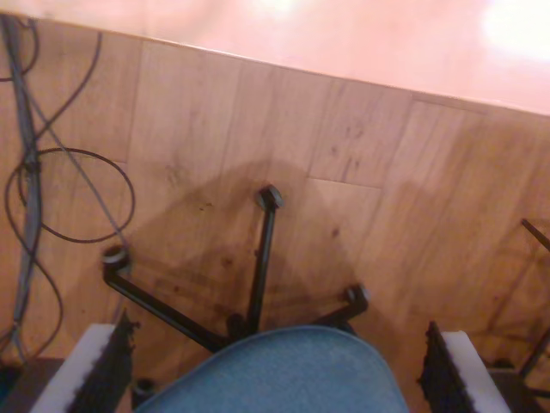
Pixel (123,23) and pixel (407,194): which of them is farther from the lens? pixel (407,194)
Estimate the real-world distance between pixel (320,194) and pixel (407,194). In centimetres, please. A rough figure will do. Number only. 11
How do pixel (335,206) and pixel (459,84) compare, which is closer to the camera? pixel (459,84)
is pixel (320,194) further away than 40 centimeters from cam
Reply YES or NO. YES
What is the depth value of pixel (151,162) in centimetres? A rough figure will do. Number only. 62
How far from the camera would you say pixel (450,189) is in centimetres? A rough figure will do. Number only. 65
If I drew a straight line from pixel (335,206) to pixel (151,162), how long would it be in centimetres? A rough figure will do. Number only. 24
